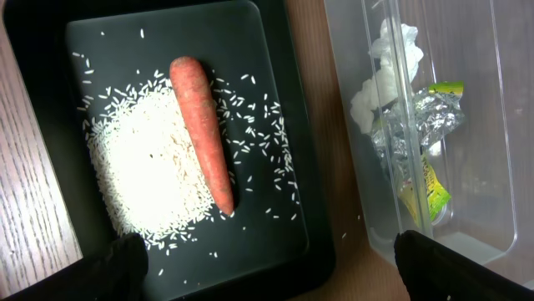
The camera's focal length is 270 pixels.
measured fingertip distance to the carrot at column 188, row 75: 17 cm.
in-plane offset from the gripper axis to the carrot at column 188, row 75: 6 cm to the left, 3 cm up.
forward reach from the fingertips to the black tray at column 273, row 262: 12 cm.
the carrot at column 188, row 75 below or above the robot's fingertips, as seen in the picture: Above.
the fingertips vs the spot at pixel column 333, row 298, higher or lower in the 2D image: Higher.
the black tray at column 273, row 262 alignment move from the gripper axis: 0 cm to the right, 14 cm down.
